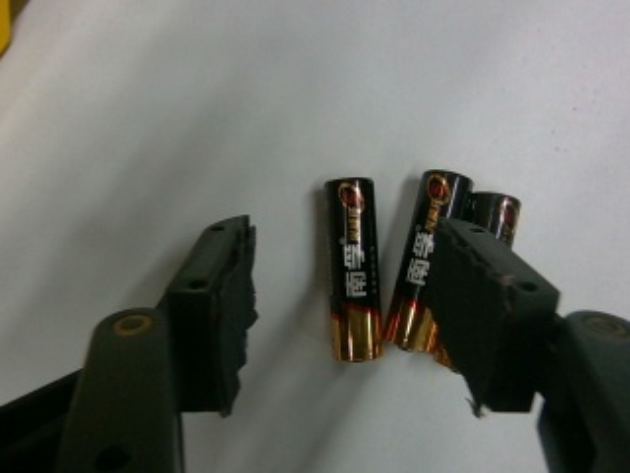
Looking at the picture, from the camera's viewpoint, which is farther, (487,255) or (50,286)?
(50,286)

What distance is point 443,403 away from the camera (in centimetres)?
12.6

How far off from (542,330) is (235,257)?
5.6cm

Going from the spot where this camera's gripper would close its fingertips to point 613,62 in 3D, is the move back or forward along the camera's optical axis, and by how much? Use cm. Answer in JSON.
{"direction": "forward", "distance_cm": 1.8}

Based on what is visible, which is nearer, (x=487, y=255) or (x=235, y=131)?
(x=487, y=255)

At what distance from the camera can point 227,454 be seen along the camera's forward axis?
0.124 metres

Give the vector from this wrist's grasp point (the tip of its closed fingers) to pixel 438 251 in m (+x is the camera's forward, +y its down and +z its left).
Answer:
(-0.020, -0.004, -0.020)

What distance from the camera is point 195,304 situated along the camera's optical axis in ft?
0.230

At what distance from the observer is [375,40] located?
130 millimetres

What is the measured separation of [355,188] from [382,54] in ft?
0.152

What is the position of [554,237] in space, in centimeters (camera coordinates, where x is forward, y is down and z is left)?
(12.9, 0.0, -7.1)

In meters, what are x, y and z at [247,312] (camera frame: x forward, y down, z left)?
(0.091, 0.016, 0.015)

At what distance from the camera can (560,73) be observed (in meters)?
0.131

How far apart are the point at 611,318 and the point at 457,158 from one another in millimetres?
70

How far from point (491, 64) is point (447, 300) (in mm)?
82

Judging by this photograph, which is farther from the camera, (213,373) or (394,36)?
(394,36)

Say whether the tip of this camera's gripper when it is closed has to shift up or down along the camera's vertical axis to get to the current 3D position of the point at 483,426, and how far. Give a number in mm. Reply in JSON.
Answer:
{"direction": "down", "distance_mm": 48}

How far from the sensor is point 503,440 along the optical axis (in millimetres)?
126

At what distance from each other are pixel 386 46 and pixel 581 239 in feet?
0.270

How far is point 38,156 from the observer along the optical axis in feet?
0.412

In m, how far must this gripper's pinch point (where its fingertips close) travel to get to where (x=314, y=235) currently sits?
0.017

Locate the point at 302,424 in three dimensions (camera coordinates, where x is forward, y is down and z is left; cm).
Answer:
(12.5, 5.5, 0.4)

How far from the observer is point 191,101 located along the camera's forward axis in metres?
0.128

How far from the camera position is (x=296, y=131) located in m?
0.128

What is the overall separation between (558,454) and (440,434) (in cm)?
6.7
